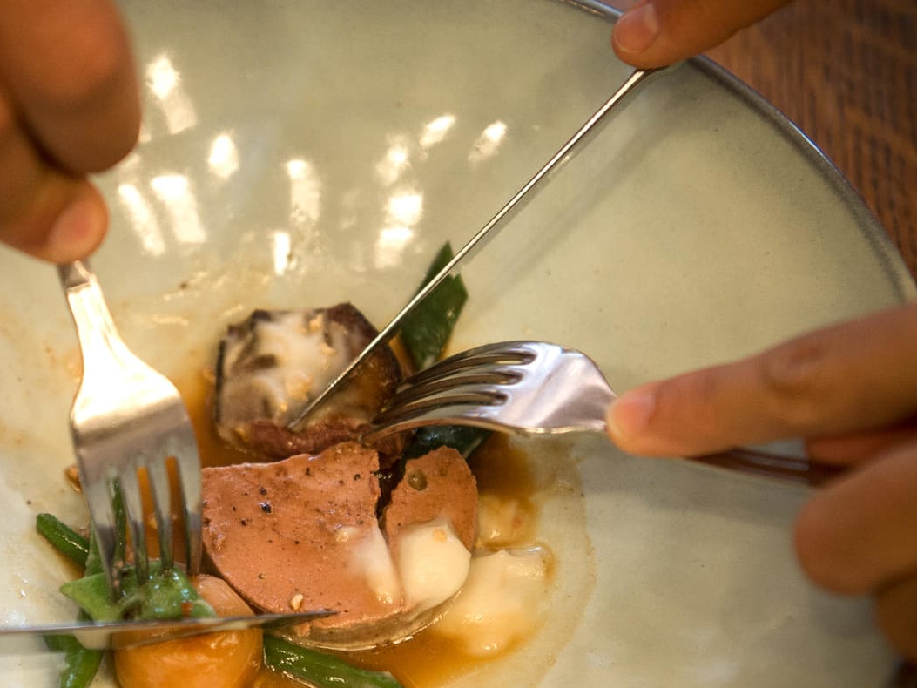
Question: The surface at (248, 20) is it farther from camera than the silver fork @ (544, 404)? (Y/N)
Answer: Y.

Question: What's the range from the camera to the surface at (152, 281)? No need to be exact. Answer in a sentence.
Answer: The distance from the camera to the surface at (152, 281) is 328 millimeters.

Question: Guess how far the surface at (319, 2) is from the lens. No need to be exact. Answer in a sentence.
Answer: Looking through the camera, the surface at (319, 2) is about 311 millimeters away.

Question: What's the camera depth reading for the surface at (335, 35)? No need to be exact. Answer in a sentence.
Answer: From the lens, the surface at (335, 35) is about 313 millimeters away.

